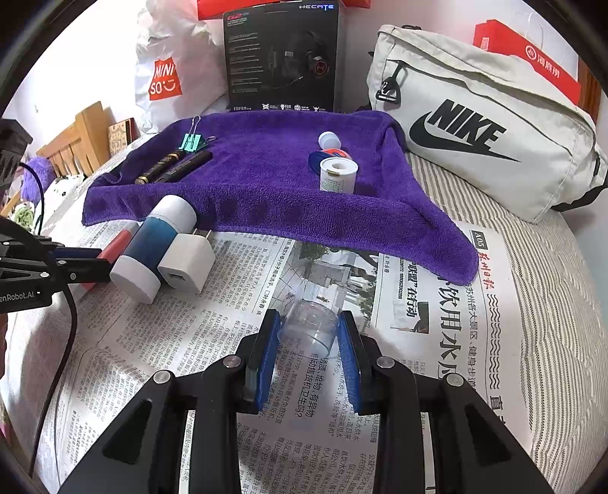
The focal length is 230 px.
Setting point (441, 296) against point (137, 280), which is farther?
point (441, 296)

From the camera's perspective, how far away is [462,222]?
0.584 feet

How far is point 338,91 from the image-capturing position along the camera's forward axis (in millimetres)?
348

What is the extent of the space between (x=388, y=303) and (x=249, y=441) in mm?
108

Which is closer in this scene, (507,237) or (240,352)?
(240,352)

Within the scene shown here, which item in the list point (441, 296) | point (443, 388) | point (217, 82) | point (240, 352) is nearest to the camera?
point (443, 388)

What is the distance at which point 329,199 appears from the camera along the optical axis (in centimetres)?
13.9

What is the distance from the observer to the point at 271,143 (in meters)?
0.273

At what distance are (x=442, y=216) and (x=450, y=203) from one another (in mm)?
106

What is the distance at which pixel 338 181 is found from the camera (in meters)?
0.170

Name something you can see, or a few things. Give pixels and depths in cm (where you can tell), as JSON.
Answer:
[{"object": "white Miniso bag", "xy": [163, 76]}, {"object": "cream Nike pouch", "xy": [475, 125], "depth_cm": 18.5}, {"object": "black headset box", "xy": [283, 57], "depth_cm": 28.8}, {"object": "clear plastic cup", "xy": [310, 331]}]

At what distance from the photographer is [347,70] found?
345 millimetres

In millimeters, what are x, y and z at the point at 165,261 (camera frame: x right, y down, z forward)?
(-87, 2, 123)

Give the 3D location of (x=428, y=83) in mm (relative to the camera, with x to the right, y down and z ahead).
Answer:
(148, -216, 200)

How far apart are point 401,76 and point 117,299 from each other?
383 millimetres

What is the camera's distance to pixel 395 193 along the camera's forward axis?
0.539 ft

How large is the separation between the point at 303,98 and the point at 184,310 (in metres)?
0.388

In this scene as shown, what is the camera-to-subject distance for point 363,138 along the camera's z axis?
0.267m
